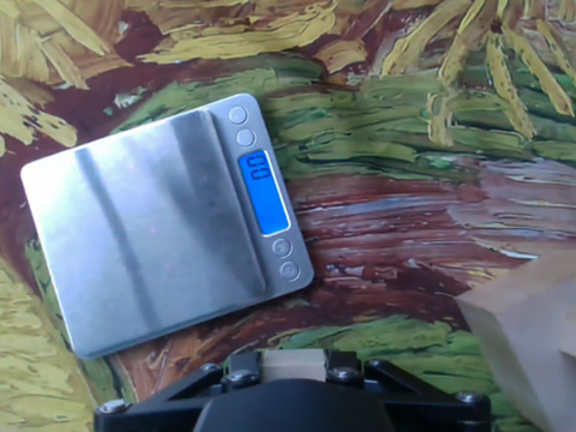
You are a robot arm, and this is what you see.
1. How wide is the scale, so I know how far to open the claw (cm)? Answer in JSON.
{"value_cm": 12.5}
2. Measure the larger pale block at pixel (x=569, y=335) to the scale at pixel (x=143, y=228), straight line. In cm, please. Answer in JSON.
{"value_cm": 19.7}
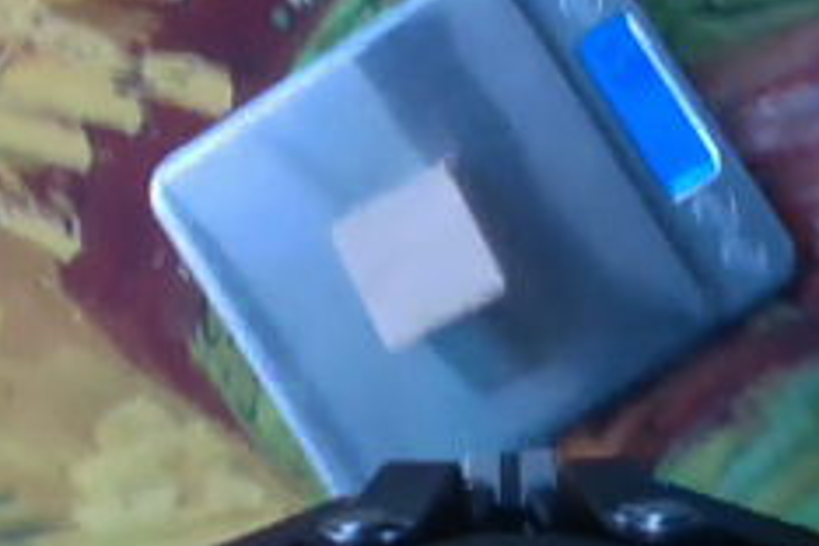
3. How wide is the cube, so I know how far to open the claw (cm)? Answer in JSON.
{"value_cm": 3.1}
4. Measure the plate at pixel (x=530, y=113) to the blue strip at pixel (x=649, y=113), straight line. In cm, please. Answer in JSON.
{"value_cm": 2.9}
